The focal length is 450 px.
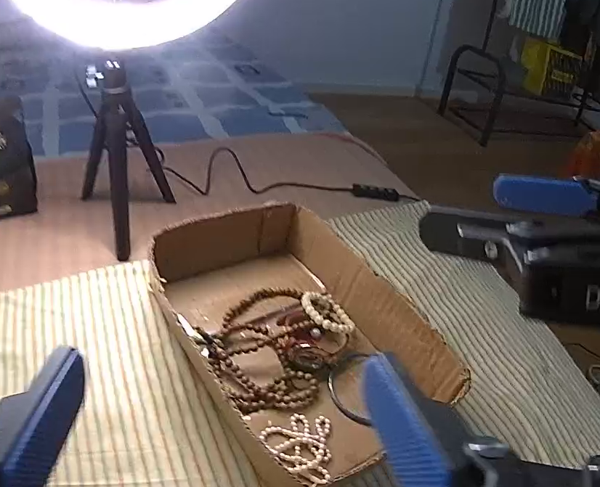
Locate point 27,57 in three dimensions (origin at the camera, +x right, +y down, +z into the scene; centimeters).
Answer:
(-67.7, -48.3, 91.5)

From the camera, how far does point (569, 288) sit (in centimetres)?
11.5

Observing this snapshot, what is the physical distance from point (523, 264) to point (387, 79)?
2130 millimetres

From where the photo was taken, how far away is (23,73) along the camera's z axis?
875 millimetres

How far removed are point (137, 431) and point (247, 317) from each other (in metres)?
0.144

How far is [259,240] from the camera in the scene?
1.505ft

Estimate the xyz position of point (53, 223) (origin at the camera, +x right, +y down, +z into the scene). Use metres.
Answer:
(-0.285, -0.024, 0.464)

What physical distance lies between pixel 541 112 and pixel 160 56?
7.832 feet

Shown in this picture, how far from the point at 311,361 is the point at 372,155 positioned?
481mm

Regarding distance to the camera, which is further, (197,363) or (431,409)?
(197,363)

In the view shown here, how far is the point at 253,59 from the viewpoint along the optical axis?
116.5 cm

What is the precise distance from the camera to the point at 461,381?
31.9cm

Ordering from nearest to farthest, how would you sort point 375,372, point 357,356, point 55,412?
point 55,412 → point 375,372 → point 357,356

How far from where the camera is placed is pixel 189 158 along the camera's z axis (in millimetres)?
625

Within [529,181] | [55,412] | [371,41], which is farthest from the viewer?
[371,41]

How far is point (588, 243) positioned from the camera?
0.122 m

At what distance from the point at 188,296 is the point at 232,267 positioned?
2.44 inches

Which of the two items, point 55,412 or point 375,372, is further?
point 375,372

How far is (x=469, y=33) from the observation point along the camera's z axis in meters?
2.065

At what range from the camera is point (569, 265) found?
115 mm

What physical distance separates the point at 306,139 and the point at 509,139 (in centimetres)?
161.0

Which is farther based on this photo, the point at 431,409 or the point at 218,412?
the point at 218,412

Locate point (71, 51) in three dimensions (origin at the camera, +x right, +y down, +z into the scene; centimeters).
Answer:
(-57.4, -50.7, 97.4)
